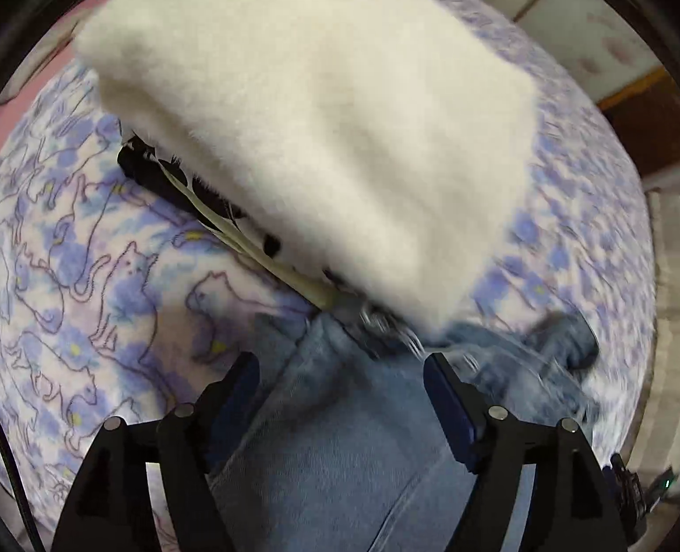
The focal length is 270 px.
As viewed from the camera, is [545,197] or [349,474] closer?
[349,474]

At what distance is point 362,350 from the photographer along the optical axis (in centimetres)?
19.4

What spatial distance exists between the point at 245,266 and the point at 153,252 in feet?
0.27

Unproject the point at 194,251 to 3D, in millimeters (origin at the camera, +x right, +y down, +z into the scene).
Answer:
(-113, -20, 191)

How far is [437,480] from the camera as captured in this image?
19.5cm

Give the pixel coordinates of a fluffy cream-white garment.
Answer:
[322,133]

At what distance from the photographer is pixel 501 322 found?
237 mm

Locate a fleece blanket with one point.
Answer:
(97, 261)

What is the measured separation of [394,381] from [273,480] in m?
0.13

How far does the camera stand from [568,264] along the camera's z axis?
284mm

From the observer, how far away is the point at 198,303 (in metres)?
0.19

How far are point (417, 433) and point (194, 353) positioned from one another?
0.19 metres

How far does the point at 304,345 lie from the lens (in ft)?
0.61

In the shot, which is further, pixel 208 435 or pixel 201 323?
pixel 201 323

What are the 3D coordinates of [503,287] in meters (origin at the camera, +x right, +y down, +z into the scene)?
(0.169, 0.010, 0.247)

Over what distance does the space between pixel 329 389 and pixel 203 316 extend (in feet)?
0.36

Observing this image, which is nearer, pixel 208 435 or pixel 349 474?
pixel 208 435

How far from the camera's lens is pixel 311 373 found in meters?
0.18

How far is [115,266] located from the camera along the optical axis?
0.17 m
